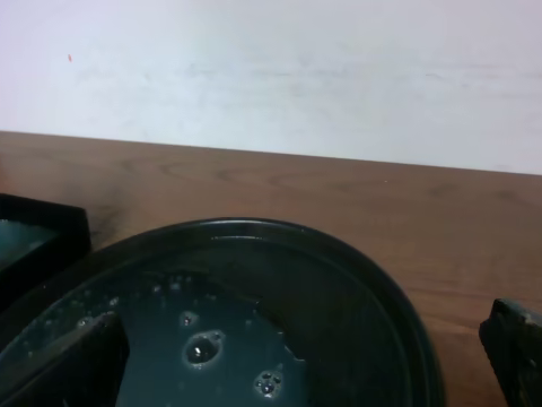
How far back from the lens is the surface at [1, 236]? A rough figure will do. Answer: ~18 inches
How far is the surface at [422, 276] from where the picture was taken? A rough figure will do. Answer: ~14 inches
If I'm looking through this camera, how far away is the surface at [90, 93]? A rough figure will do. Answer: ~29 inches
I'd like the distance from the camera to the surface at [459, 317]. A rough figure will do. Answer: ~12 inches
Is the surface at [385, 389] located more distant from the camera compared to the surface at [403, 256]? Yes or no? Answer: No
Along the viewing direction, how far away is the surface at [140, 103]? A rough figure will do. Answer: ~28 inches
